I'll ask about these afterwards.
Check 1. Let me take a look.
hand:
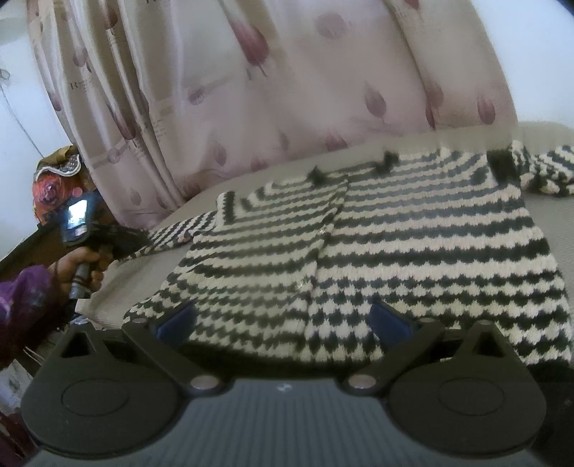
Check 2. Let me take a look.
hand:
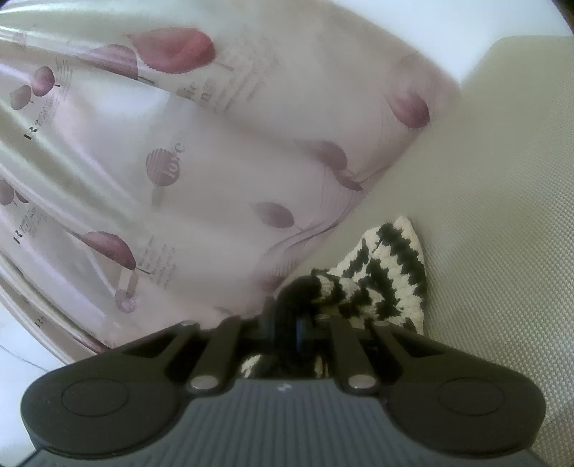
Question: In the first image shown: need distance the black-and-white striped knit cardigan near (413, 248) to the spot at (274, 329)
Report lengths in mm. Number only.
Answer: 146

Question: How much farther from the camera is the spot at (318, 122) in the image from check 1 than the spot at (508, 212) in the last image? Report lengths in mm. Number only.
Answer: 478

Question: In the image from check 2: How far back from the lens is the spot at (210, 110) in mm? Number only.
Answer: 362

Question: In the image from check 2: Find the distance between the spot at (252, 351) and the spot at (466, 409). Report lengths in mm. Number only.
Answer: 67

